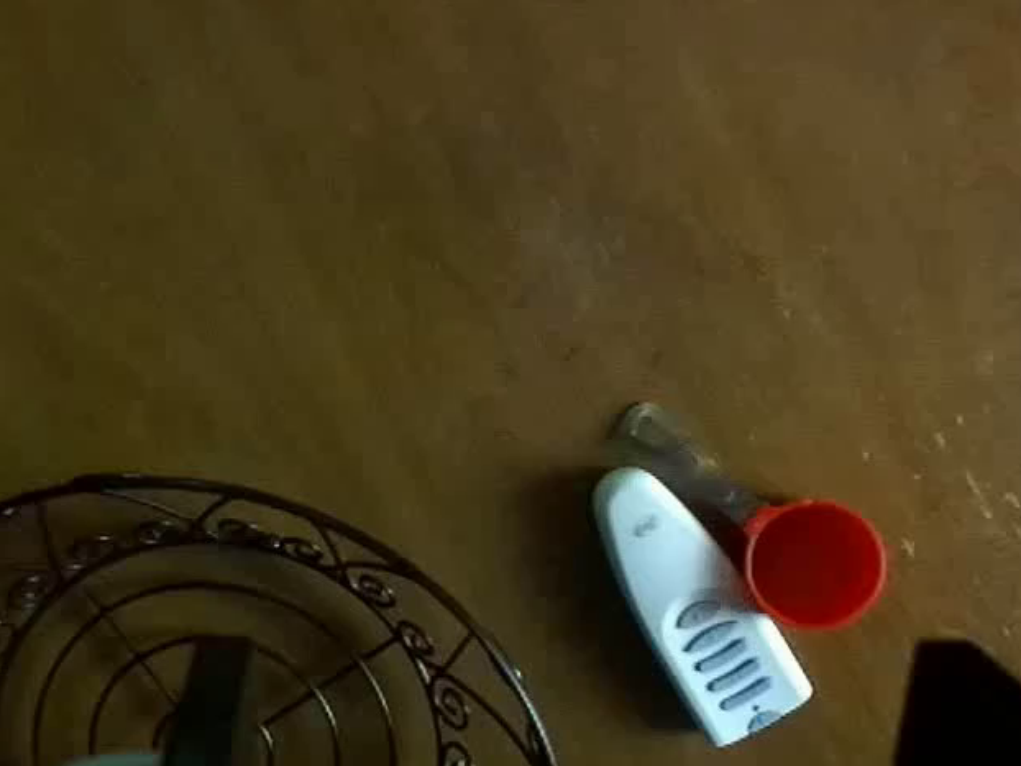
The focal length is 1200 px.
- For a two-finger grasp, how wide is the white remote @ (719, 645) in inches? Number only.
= 1.7
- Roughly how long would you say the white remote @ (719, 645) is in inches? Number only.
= 5.2
